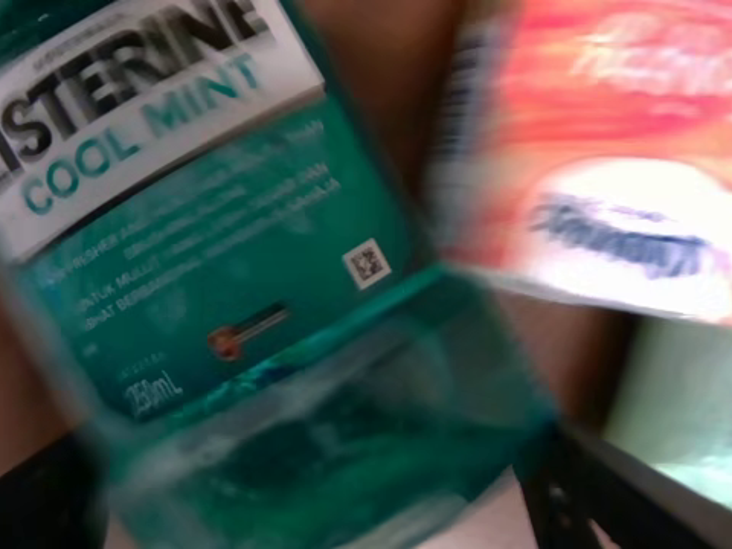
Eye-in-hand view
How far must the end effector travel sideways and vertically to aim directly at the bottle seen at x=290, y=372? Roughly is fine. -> 1 millimetre to the left, 28 millimetres up
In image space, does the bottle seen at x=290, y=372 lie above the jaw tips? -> yes
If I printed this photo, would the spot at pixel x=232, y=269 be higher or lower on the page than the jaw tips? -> higher
